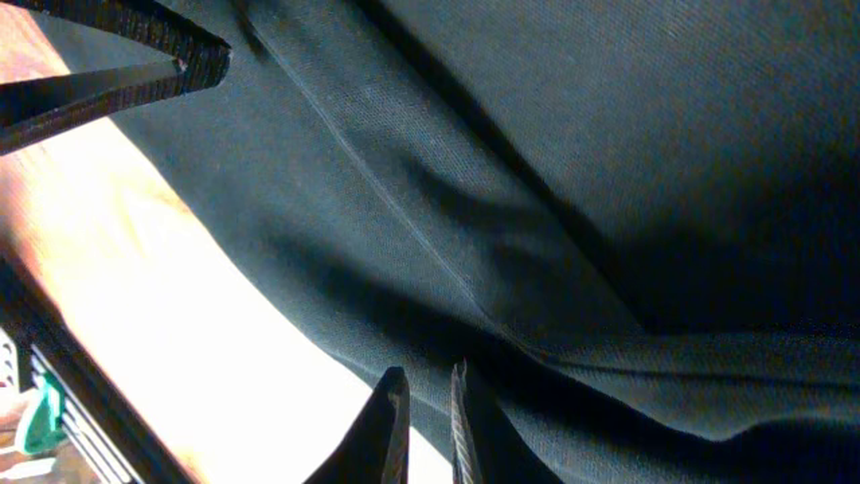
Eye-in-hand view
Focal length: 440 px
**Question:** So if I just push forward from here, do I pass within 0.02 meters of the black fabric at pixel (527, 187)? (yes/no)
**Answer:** no

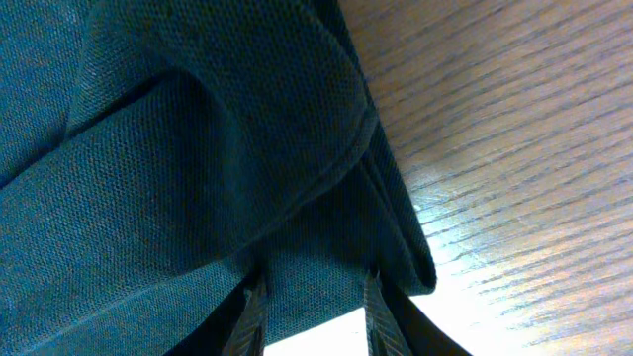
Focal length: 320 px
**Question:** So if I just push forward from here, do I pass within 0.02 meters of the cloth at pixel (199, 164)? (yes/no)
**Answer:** no

